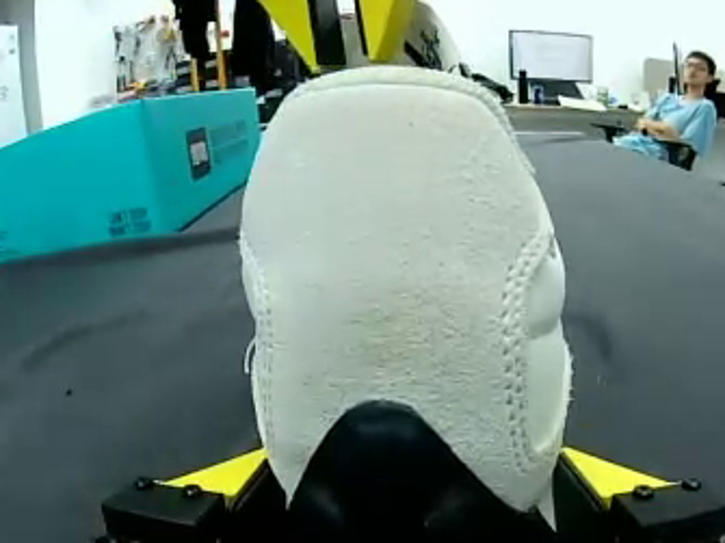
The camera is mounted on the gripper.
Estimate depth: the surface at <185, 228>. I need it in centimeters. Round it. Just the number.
46
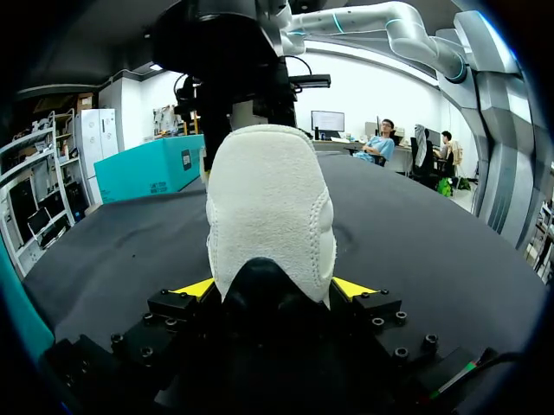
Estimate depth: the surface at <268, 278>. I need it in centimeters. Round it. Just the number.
7
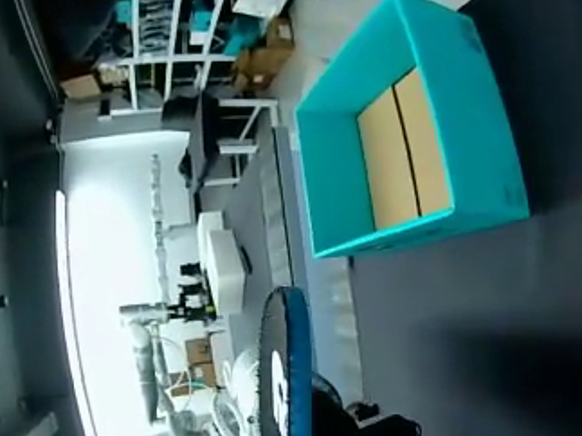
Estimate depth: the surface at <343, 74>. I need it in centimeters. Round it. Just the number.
61
